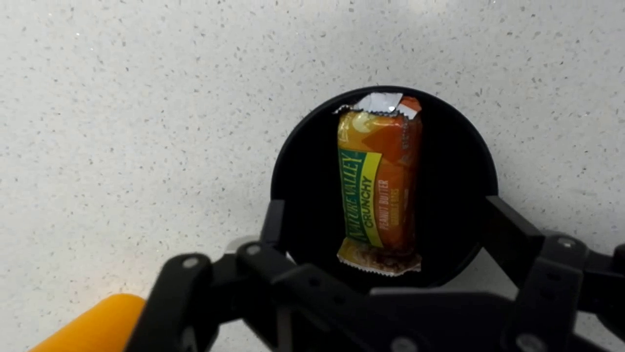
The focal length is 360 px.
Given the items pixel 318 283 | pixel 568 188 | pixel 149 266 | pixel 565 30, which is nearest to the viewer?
pixel 318 283

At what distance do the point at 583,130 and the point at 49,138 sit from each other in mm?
379

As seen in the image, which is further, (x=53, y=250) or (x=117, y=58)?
(x=53, y=250)

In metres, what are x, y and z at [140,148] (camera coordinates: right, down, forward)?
(-0.130, -0.017, 0.264)

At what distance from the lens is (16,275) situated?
299mm

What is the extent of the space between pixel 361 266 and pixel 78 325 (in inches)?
7.88

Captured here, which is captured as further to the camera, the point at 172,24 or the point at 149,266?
the point at 149,266

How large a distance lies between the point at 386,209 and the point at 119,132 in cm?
20.2

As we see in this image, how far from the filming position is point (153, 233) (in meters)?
0.28

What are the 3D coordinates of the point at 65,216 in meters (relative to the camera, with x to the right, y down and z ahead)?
(-0.198, 0.035, 0.282)

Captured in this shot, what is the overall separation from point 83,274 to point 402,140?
0.28 m

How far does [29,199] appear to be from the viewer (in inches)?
11.09

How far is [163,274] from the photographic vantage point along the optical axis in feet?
0.33

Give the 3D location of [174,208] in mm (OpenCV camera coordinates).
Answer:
(-108, 28, 273)

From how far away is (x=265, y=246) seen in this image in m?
0.11

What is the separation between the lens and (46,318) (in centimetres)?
30.6

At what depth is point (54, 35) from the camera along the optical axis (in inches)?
9.87

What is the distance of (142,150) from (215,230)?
8.0 cm

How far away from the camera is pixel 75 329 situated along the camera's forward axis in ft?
0.80

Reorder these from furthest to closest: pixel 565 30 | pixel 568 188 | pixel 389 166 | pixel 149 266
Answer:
pixel 149 266 → pixel 568 188 → pixel 565 30 → pixel 389 166

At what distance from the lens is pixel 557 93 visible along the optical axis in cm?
23.1

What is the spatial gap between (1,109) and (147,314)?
0.28 meters

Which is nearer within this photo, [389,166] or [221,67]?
[389,166]
